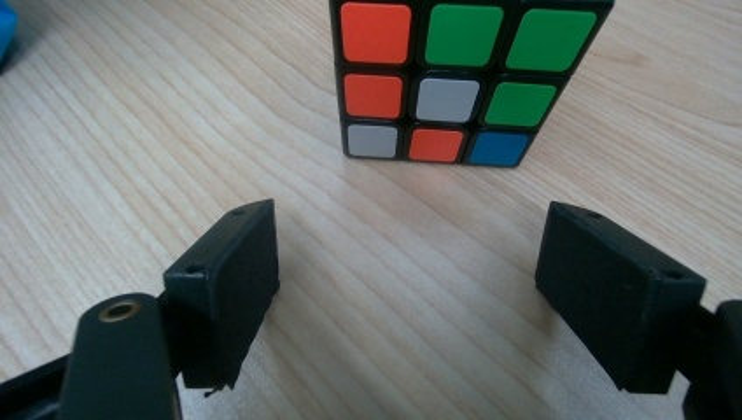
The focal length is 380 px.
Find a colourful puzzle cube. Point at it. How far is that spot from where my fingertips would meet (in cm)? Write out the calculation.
Where the fingertips would meet: at (400, 231), depth ≈ 11.2 cm
Colourful puzzle cube: at (454, 67), depth ≈ 8.7 cm
Ahead = object depth − fingertip depth = 8.7 − 11.2 = -2.5 cm
Right of the fingertips ≈ 1.0 cm
Down from the fingertips ≈ -3.9 cm
Straight-line distance = √(ahead² + right² + down²) = √((-2.5)² + 1.0² + (-3.9)²) = 4.7 cm
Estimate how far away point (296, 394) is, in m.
0.090
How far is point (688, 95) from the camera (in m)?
0.136
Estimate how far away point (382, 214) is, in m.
0.113
